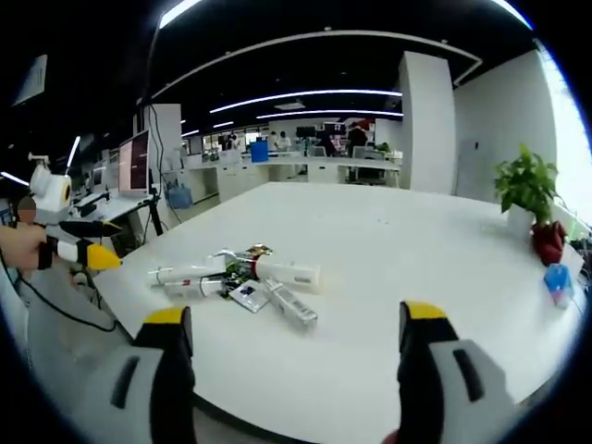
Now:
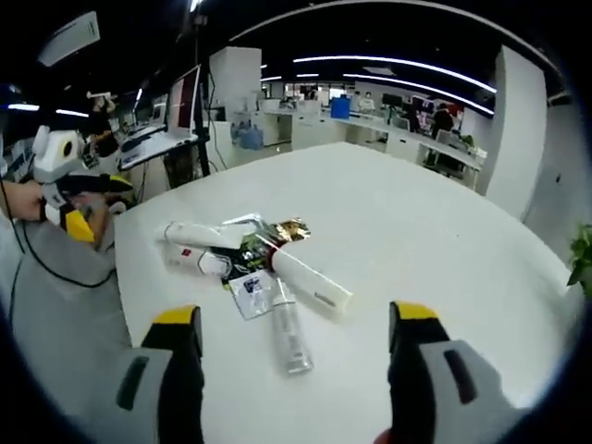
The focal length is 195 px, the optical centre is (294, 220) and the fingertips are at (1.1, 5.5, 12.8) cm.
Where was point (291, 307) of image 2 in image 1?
[284, 287]
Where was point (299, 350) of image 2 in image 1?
[303, 307]
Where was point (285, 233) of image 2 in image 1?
[254, 254]
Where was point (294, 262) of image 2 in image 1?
[271, 266]
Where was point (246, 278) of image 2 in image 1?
[241, 288]
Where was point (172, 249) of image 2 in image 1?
[170, 287]
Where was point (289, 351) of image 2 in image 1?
[297, 311]
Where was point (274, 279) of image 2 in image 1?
[260, 282]
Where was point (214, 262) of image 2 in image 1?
[212, 283]
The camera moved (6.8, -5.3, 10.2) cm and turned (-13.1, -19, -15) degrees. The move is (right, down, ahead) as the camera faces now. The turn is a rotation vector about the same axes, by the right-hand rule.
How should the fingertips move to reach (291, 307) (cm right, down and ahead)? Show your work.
In image 1: (284, 287)
Lens distortion: small
Without the rotation = (284, 287) rotated by (13.1, 19, 15) degrees = (337, 245)
Shift in y = 245 - 307 = -62 px
Pixels from centre = 245 - 220 = 25 px
Depth = (focal length · move down - pixels from centre · move ahead) / shift = (195 · (-5.3) - 25 · 10.2) / (-62) = (-1033.5 - 255) / (-62) = -1288.5 / (-62) = 20.8 cm
Right of the camera ≈ -0.3 cm
Down from the camera ≈ 10.0 cm
From the fingertips = (right, down, depth) - fingertips = (-0.3, 10.0, 20.8) - (1.1, 5.5, 12.8) = (-1.4, 4.5, 8.0) cm
Between the fingers? no
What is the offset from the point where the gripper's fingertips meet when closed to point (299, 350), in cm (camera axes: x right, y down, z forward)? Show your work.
In image 1: (303, 307)
Lens distortion: too large to triangulate
Estimated depth ≈ 15.9 cm
Right of the camera ≈ 0.5 cm
Down from the camera ≈ 12.6 cm
From the fingertips = (right, down, depth) - fingertips = (0.5, 12.6, 15.9) - (1.1, 5.5, 12.8) = (-0.6, 7.1, 3.1) cm
Between the fingers? no
